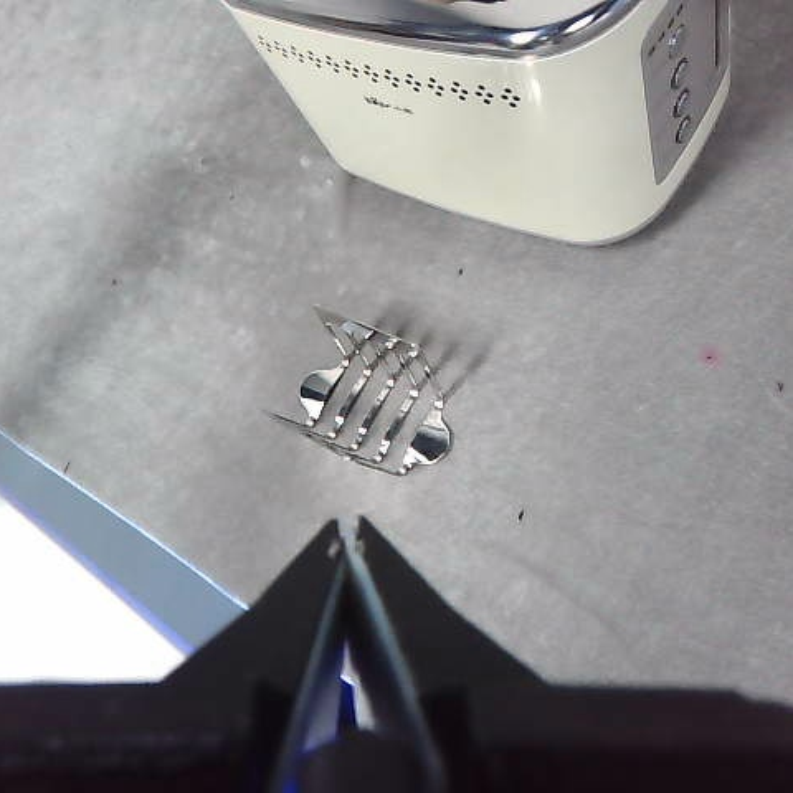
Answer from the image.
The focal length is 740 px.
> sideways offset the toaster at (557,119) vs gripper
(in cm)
right: 9.5 cm
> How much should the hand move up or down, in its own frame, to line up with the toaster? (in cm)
up: 6.5 cm
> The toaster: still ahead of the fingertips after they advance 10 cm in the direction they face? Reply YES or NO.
YES
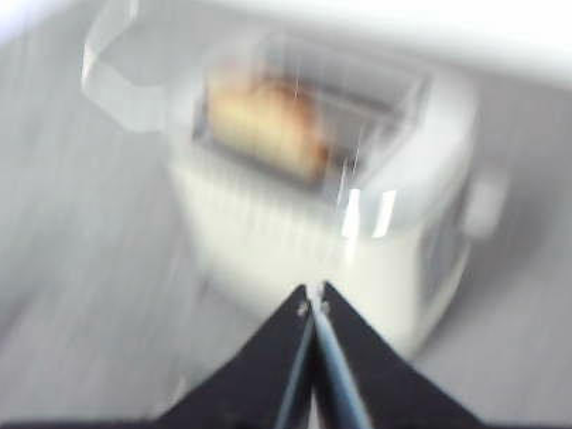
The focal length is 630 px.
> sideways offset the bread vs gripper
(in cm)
left: 4.4 cm
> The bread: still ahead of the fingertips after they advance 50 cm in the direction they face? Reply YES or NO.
NO
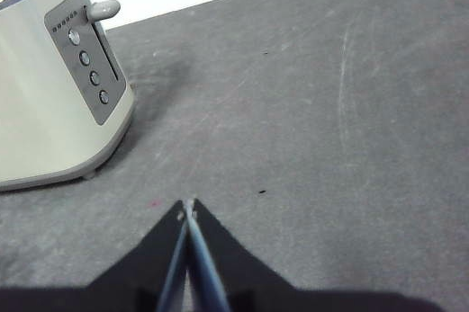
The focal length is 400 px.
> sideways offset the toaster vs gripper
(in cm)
left: 14.3 cm
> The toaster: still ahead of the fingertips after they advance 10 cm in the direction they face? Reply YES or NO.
YES
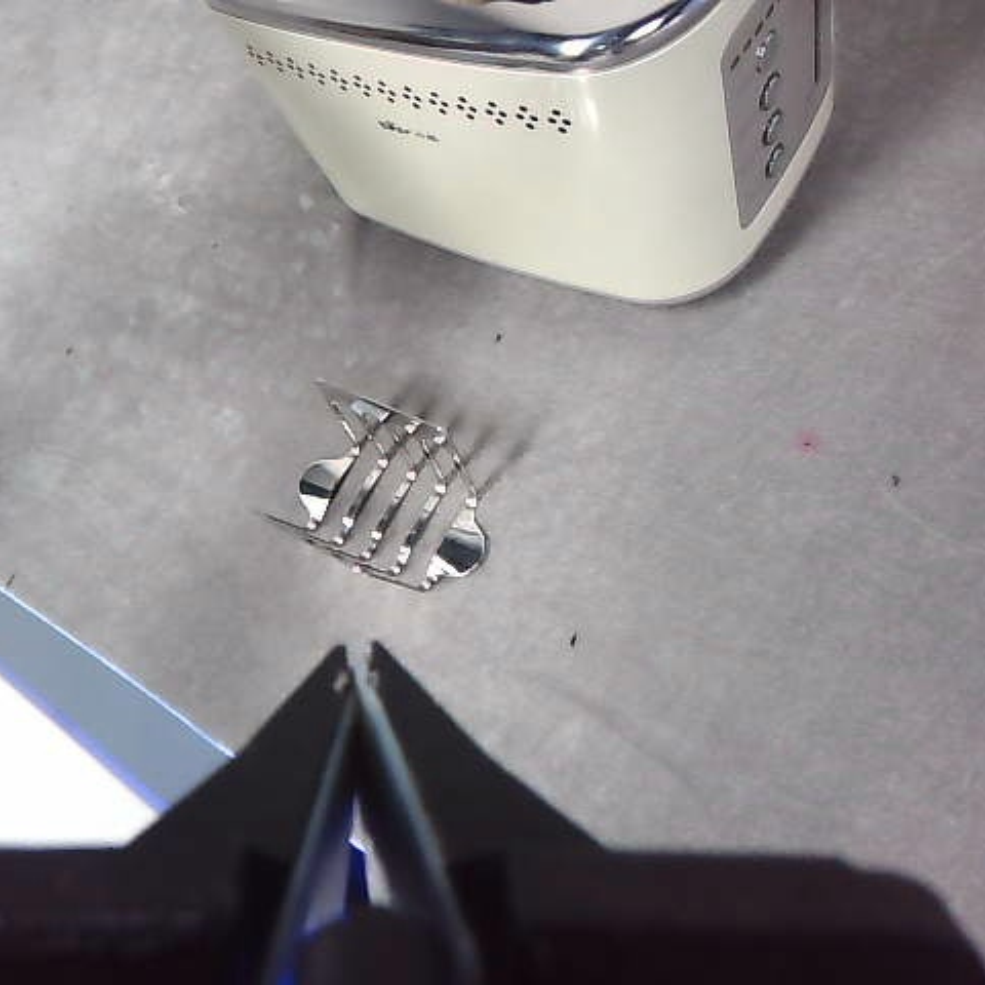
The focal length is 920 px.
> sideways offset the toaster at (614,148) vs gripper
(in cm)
right: 9.3 cm
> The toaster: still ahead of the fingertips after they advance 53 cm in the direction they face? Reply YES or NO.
NO
